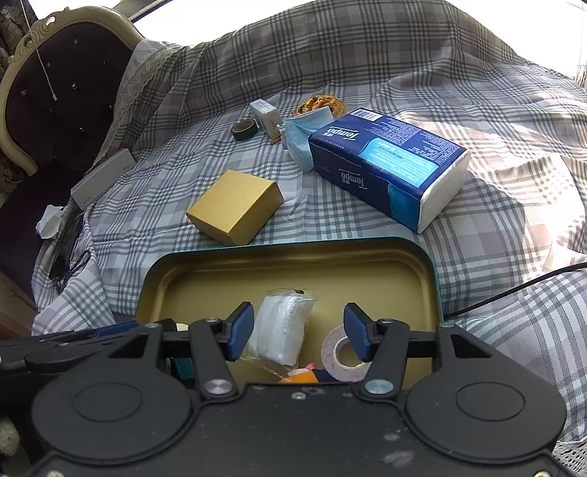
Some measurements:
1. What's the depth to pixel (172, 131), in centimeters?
59.6 centimeters.
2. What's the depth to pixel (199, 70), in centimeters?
53.0 centimeters.
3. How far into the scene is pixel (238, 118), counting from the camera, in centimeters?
53.2 centimeters.
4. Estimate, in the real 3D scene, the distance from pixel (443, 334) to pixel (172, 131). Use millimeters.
704 millimeters.
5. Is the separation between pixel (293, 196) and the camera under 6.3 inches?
Nope.
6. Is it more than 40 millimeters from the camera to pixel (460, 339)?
Yep.
